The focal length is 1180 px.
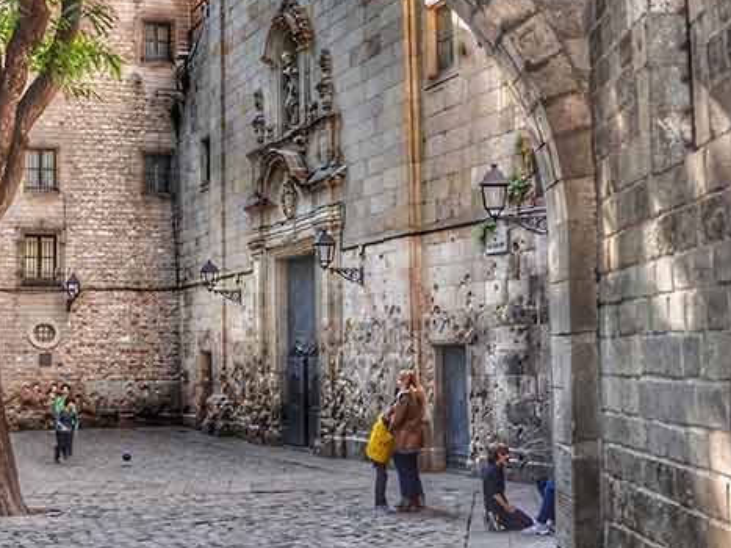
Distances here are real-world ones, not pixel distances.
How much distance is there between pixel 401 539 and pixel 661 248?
5391 mm

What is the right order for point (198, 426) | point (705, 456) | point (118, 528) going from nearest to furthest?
point (705, 456), point (118, 528), point (198, 426)

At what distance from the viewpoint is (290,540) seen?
9.84 m

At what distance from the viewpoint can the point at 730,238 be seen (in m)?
4.21

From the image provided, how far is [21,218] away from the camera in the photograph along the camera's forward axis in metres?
23.5

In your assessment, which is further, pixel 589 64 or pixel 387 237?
pixel 387 237

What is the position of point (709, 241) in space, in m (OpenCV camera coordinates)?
(1.25, -0.12, 4.41)

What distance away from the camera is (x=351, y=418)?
1628 centimetres

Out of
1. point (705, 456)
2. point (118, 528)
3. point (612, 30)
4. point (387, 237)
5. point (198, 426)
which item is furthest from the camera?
point (198, 426)

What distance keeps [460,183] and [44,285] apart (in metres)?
12.2

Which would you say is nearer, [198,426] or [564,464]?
[564,464]

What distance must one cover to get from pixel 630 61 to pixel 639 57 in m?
0.14

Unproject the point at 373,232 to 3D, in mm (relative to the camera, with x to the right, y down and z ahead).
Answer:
(97, -551, 15694)

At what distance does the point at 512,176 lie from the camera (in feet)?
41.9

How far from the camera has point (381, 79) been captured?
1543 centimetres

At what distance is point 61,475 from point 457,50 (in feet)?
23.9

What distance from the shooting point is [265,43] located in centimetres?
1933

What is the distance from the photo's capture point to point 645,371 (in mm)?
5188

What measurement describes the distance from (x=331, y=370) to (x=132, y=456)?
11.1ft

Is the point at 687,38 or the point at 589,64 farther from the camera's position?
the point at 589,64

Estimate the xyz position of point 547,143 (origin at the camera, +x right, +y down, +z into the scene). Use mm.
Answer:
(913, -662, 6050)

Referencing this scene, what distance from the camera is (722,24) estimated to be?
4.28 m

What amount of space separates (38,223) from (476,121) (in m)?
12.8
